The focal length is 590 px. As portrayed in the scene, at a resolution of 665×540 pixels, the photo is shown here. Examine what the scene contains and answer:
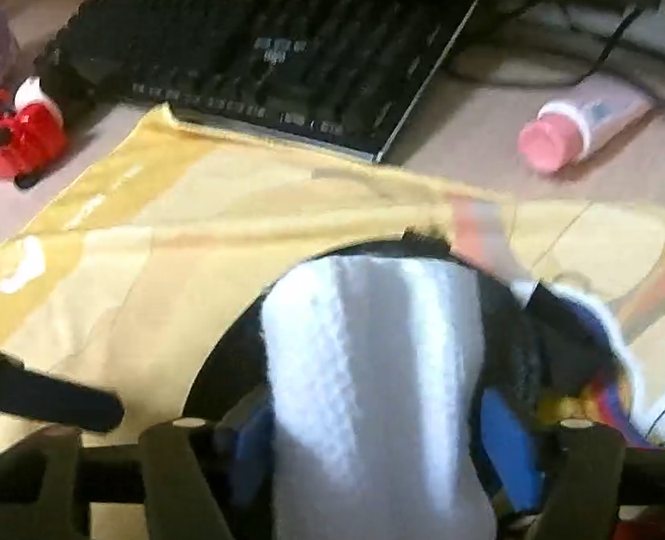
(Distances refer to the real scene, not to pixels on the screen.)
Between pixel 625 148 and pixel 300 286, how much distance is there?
23.3 cm

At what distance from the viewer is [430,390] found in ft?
0.44

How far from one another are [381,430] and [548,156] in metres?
0.20

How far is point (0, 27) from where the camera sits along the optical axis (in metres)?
0.57

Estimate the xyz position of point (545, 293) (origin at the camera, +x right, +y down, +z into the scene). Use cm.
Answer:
(8.3, 0.9, 22.5)

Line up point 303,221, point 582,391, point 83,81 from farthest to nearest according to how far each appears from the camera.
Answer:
1. point 83,81
2. point 303,221
3. point 582,391

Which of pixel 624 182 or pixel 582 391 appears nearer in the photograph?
pixel 582 391

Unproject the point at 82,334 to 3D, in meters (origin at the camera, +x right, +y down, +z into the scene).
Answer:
(-0.130, 0.033, 0.289)

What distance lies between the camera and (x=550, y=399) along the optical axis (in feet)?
0.67

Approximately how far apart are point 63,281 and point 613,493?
0.32m

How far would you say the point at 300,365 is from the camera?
13.5 cm

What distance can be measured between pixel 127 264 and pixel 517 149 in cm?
22.2

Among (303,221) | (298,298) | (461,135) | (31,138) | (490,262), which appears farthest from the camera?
(31,138)

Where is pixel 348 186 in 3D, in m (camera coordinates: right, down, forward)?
(0.008, -0.045, 0.317)

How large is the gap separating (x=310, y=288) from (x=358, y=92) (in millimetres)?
209

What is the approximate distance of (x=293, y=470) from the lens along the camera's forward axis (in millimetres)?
126

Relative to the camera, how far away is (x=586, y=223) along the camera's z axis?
253 mm

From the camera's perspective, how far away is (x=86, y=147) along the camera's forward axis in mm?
428

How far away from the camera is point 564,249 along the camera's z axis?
253 mm

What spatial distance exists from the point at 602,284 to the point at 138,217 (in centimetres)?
25.8

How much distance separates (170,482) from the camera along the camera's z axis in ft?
0.26

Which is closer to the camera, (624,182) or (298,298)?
(298,298)

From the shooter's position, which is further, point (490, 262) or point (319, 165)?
point (319, 165)
